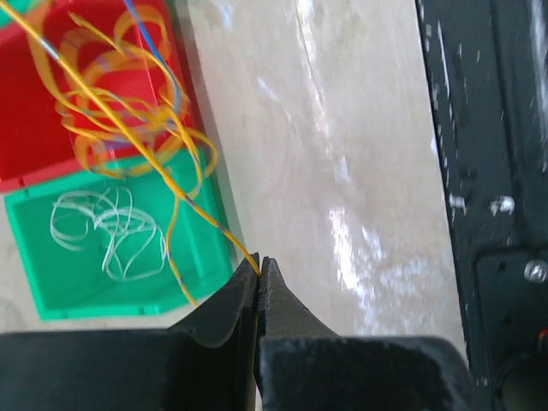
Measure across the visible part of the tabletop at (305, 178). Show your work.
Actual size ≈ 17.9 cm
Edges: (221, 191), (437, 160)
Apparent size = √((437 − 221)² + (191 − 160)²) = 218 px
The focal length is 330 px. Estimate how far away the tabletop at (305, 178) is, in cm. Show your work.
Distance = focal length × actual size ÷ apparent size = 330 × 17.9 ÷ 218 = 27.1 cm
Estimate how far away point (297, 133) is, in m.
0.270
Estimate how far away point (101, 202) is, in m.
0.332
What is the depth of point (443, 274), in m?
0.251
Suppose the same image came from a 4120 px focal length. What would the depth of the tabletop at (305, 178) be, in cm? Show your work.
Distance = focal length × actual size ÷ apparent size = 4120 × 17.9 ÷ 218 = 338.3 cm
